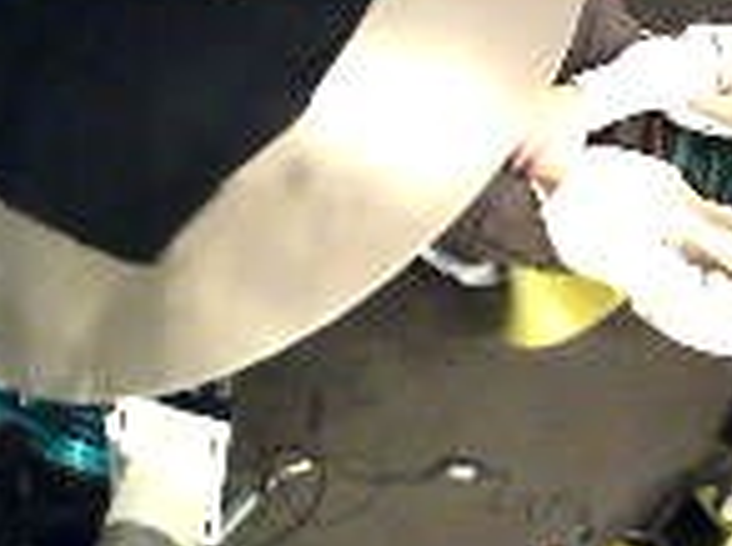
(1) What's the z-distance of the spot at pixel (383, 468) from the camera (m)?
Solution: Estimated at 1.250 metres.
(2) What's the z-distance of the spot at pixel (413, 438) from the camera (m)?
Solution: Estimated at 1.240 metres.
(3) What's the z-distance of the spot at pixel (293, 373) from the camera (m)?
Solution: Estimated at 1.141 metres.
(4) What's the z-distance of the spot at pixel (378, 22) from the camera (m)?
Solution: Estimated at 0.278 metres.
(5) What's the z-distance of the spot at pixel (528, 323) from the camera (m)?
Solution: Estimated at 0.722 metres.
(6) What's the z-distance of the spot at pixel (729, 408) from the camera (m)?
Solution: Estimated at 1.509 metres.
